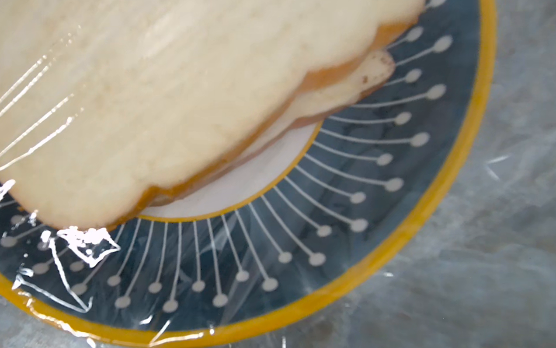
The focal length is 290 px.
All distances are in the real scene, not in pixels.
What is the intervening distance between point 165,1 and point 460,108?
102mm

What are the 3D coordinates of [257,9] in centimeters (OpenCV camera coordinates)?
(-0.8, -5.2, 10.7)

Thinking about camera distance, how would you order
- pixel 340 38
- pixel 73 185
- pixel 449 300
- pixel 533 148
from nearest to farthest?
pixel 73 185 → pixel 340 38 → pixel 449 300 → pixel 533 148

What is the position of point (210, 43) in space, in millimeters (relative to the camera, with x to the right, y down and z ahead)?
(-24, -41, 101)

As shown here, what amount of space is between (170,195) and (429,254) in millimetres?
105

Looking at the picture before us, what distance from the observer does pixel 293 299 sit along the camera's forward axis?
95mm

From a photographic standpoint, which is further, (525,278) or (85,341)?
(525,278)

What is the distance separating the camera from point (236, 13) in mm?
106

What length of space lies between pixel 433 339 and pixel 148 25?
15.1 centimetres

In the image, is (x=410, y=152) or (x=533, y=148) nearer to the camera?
(x=410, y=152)

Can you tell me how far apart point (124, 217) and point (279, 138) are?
0.206ft

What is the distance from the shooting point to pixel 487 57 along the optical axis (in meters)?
0.11

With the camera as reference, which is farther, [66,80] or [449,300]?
[449,300]

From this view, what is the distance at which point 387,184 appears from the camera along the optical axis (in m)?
0.11

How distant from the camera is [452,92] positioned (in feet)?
0.37

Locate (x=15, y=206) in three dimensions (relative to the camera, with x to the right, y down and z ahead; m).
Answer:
(-0.091, 0.010, 0.084)

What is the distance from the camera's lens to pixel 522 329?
131 mm

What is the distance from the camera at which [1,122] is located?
3.32 inches

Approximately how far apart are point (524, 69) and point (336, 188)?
0.336ft

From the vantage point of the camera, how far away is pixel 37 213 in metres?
0.08

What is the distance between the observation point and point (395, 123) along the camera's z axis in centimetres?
11.7

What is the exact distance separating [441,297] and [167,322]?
0.11m

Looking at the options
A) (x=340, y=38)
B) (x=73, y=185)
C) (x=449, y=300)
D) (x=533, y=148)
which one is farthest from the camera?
(x=533, y=148)
